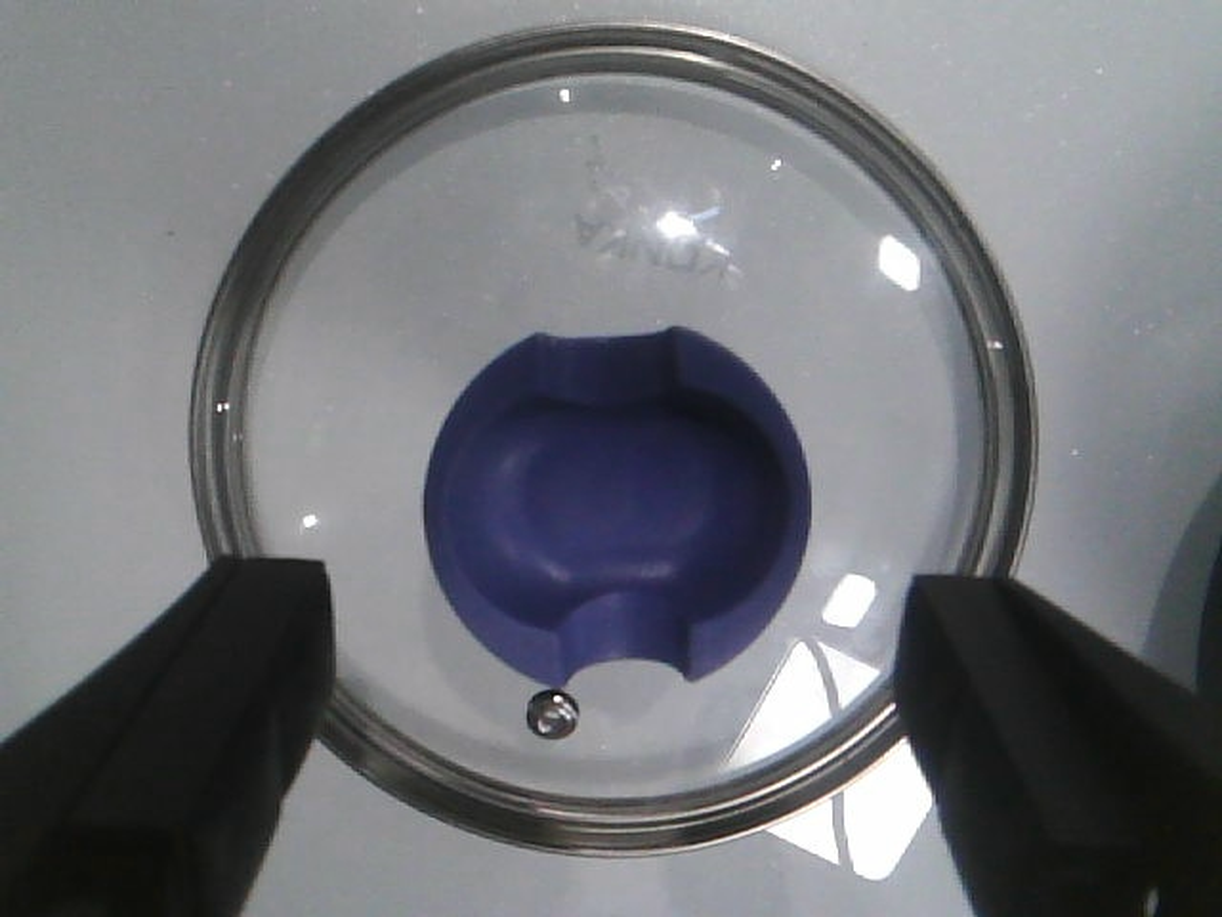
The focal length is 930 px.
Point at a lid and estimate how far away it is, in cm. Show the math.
Pixel: (592, 201)
Endpoints: (401, 78), (834, 787)
Size in pixels = √((834 - 401)² + (787 - 78)²) = 831 px
Actual size ≈ 17.7 cm
Depth = focal length × actual size / size in pixels = 930 × 17.7 / 831 = 19.8 cm
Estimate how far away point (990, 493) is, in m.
0.204
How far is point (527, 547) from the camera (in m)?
0.154
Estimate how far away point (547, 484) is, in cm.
15.4
